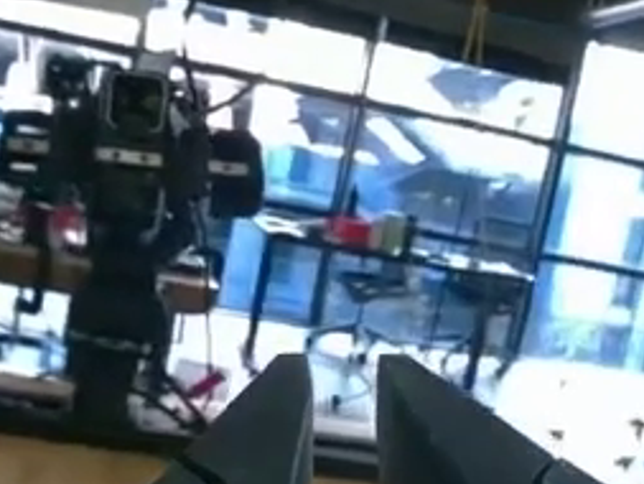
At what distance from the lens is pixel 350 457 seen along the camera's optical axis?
0.799 m

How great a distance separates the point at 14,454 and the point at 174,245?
219mm

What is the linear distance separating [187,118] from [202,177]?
64 mm

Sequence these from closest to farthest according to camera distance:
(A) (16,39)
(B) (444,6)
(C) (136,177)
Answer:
(C) (136,177) → (A) (16,39) → (B) (444,6)

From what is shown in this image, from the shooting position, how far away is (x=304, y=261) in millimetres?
4289

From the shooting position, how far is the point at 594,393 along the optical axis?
449.0 cm

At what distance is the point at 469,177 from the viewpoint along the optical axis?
4.688 m

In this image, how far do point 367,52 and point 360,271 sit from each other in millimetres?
1200

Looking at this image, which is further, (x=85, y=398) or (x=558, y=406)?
(x=558, y=406)

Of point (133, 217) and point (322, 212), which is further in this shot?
point (322, 212)

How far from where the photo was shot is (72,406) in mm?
753

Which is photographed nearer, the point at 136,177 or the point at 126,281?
the point at 136,177

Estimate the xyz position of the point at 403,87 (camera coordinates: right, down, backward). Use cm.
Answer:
(43.7, -84.3, -460.3)

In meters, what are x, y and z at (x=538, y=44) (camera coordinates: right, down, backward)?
(1.192, -1.095, -4.696)

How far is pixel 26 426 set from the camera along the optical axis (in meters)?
0.719

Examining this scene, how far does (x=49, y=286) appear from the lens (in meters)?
1.591

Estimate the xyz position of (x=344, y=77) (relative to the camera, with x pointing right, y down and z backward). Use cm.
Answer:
(11.5, -88.9, -454.3)

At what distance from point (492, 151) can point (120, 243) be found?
4198 mm

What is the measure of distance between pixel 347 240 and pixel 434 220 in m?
0.641

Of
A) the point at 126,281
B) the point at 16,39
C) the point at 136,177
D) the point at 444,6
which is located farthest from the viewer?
the point at 444,6

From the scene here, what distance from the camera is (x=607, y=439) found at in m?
3.933

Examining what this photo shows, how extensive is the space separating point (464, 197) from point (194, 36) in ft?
5.621

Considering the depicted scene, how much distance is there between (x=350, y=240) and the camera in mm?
4281
